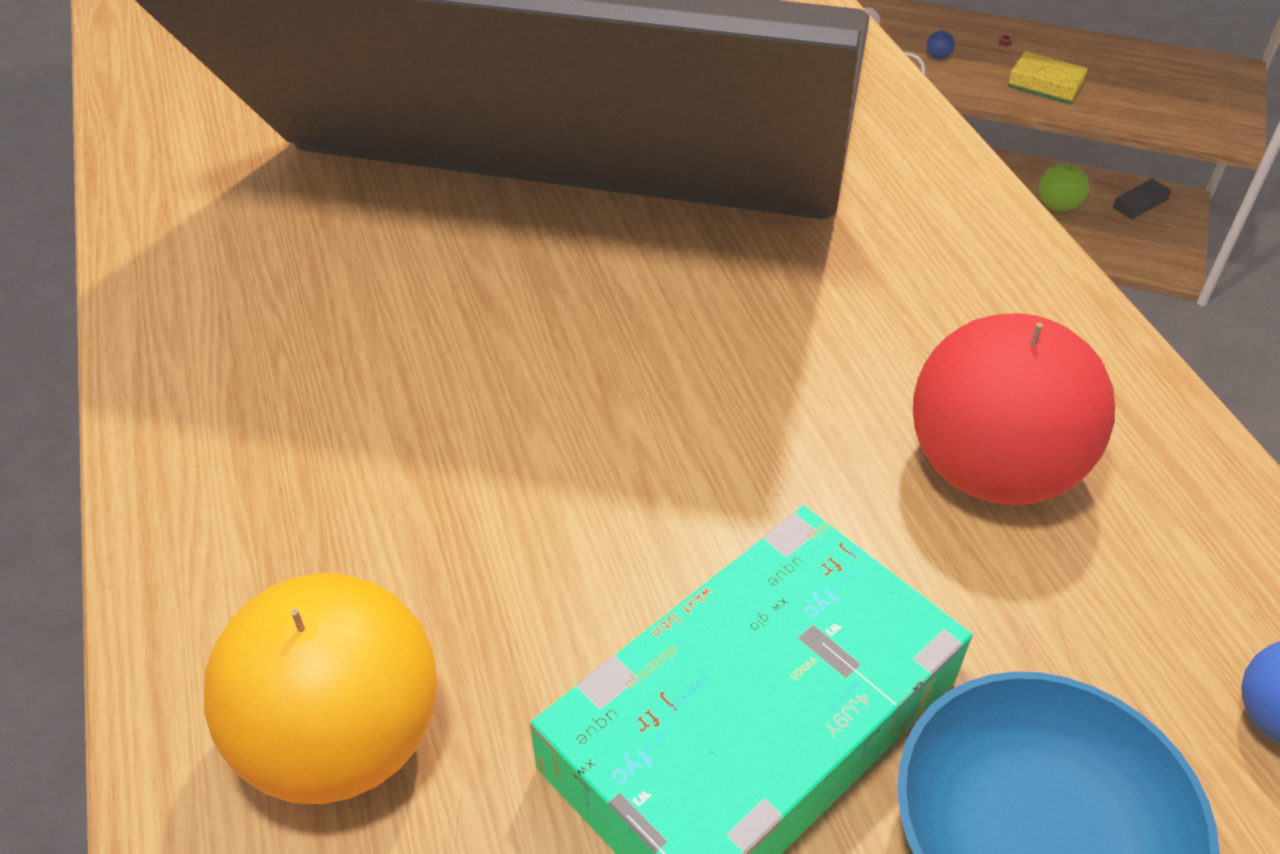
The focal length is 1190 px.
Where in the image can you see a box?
(750,699)

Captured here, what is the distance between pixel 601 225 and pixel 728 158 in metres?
0.09

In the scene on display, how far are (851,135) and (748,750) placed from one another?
0.42 m

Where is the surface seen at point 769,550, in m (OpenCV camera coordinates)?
(0.049, 0.047, 0.456)

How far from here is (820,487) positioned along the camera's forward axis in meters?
0.52

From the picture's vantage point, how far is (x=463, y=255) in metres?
0.63

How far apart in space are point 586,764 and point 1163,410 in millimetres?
328

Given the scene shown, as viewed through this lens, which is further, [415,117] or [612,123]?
[415,117]

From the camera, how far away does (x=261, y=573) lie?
49.2 cm

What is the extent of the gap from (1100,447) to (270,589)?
0.32 m

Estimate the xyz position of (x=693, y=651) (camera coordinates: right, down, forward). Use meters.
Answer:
(0.019, 0.080, 0.426)

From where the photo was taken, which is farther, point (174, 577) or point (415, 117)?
point (415, 117)

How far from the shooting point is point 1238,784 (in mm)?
430

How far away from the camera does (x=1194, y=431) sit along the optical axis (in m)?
0.55

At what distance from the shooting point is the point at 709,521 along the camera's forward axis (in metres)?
0.51

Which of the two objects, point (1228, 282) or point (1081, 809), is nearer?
point (1081, 809)

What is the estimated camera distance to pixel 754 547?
0.46m

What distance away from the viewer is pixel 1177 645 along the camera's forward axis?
46.9 cm
